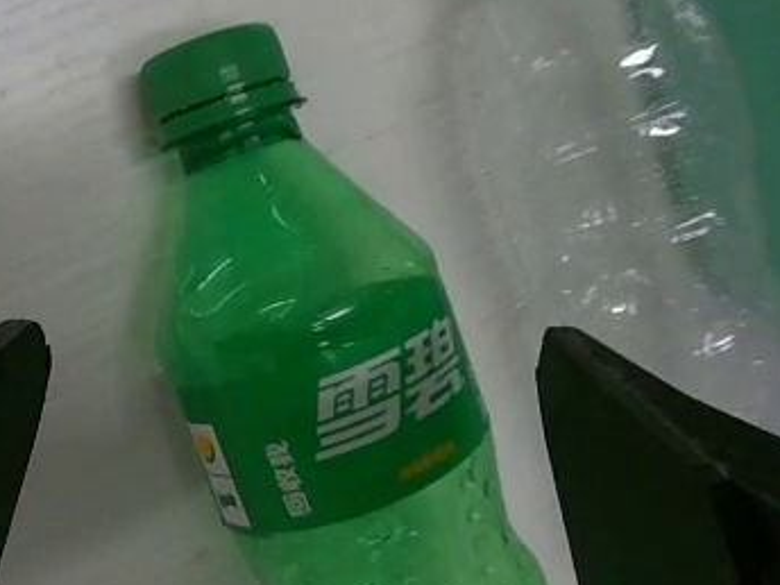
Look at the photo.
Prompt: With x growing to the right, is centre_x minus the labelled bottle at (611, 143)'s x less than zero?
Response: yes

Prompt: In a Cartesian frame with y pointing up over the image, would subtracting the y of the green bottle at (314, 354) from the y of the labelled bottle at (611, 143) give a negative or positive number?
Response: positive

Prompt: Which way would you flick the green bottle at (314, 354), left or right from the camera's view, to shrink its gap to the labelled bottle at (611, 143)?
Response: right

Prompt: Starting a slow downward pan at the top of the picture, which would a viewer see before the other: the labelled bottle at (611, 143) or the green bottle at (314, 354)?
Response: the labelled bottle

